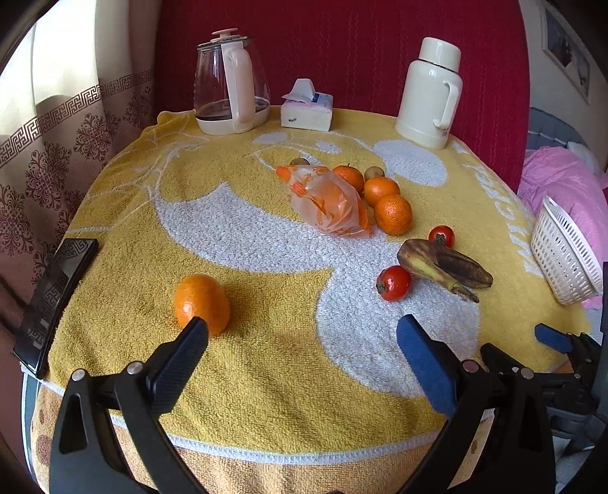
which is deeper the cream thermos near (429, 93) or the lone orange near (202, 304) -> the cream thermos
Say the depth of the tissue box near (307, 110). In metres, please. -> about 0.361 m
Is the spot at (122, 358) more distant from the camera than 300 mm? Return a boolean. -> false
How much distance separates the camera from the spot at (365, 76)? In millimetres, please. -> about 641 mm
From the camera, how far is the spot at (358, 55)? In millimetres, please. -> about 594 mm
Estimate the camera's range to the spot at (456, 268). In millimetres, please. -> about 166 mm
